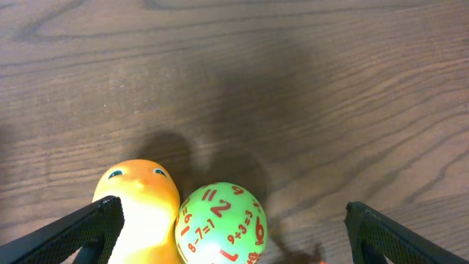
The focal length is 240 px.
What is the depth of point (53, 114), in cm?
23.2
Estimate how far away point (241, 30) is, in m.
0.25
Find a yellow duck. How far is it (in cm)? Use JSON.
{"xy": [137, 180], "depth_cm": 15.6}
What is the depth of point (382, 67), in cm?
24.2
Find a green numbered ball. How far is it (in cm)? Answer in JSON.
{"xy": [220, 231], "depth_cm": 14.4}
